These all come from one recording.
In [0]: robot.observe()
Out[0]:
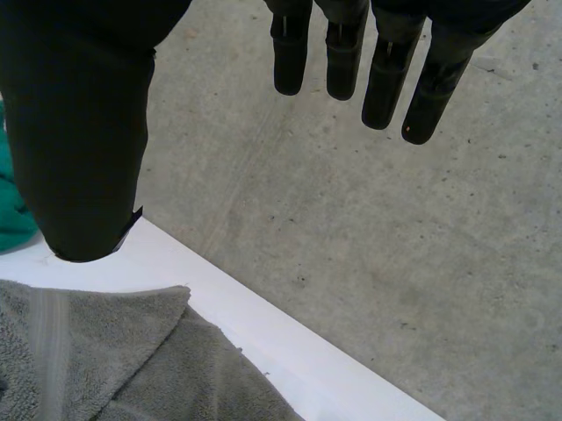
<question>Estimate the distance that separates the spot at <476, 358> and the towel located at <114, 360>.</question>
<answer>~57.9 centimeters</answer>
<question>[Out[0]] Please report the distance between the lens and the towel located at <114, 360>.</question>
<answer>~32.3 centimeters</answer>
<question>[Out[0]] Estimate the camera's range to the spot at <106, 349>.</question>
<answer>~33.1 centimeters</answer>
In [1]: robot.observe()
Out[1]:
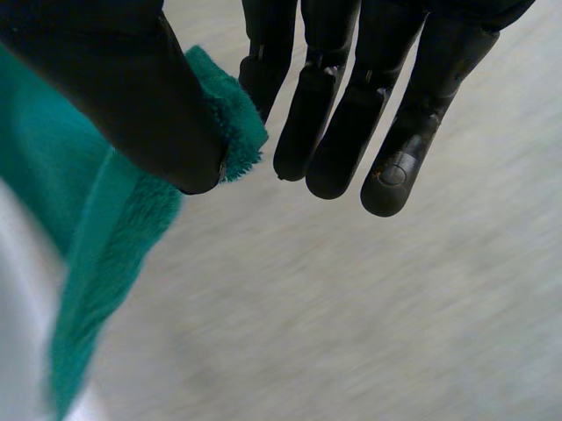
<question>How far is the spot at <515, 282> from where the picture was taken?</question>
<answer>~53.3 centimeters</answer>
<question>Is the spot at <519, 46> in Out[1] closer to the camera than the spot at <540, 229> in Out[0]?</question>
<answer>no</answer>
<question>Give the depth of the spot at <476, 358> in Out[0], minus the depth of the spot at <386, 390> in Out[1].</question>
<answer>9.8 centimeters</answer>
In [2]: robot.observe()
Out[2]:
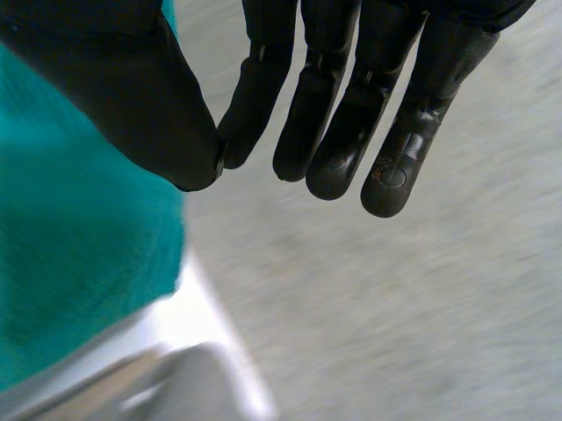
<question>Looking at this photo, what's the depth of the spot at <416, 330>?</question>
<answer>~53.5 centimeters</answer>
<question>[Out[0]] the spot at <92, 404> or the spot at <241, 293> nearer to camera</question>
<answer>the spot at <92, 404></answer>
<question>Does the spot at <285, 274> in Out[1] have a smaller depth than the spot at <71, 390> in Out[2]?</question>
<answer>no</answer>
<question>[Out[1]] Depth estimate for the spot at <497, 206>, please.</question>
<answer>~56.8 centimeters</answer>
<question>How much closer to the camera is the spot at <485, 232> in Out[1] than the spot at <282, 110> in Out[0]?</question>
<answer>13.0 centimeters</answer>
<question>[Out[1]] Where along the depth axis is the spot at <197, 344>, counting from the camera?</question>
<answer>~52.4 centimeters</answer>
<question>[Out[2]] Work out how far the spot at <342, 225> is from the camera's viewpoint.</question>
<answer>~54.2 centimeters</answer>
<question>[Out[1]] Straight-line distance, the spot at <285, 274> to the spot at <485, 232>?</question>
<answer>~33.0 centimeters</answer>
